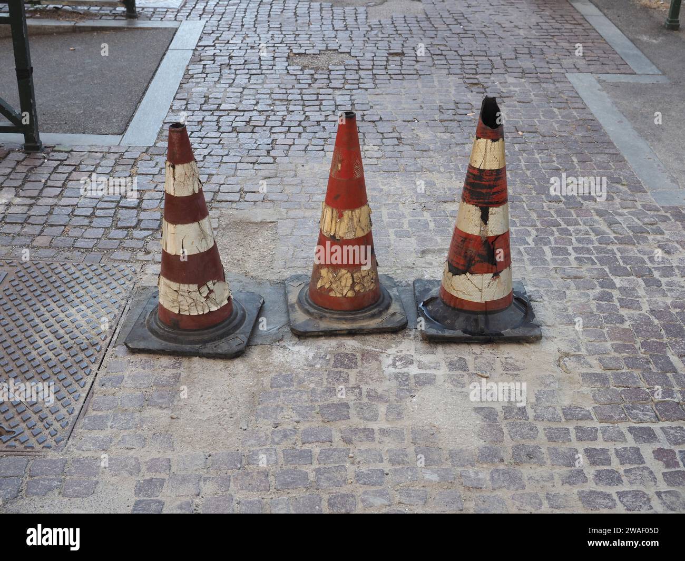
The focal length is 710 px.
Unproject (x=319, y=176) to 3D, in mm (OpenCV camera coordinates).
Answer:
(-208, -919, 6289)

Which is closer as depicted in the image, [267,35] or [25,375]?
[25,375]

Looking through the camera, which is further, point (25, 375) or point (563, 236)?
point (563, 236)

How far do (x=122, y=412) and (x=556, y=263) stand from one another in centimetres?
316

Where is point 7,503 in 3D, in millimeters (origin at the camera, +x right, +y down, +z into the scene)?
(-1559, 1038, 3309)

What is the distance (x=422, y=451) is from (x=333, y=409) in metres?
0.54

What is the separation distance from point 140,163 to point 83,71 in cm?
266

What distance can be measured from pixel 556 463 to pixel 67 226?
3948mm

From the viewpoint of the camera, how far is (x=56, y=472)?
11.4 feet

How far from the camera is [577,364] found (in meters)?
4.23

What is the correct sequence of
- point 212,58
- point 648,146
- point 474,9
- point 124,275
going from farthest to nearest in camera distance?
point 474,9 → point 212,58 → point 648,146 → point 124,275

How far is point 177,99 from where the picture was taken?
25.2 ft

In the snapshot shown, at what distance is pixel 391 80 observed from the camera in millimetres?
8234

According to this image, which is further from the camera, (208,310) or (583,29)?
(583,29)

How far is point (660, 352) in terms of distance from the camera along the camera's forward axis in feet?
14.2

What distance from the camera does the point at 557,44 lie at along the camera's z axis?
30.8ft

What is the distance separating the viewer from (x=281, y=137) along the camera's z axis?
6.96 metres

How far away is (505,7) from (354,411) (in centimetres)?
887

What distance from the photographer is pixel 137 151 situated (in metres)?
6.62

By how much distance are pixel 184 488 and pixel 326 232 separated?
1706 mm

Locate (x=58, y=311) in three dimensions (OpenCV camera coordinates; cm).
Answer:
(-183, 20, 459)

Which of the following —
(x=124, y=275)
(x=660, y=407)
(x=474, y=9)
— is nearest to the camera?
(x=660, y=407)
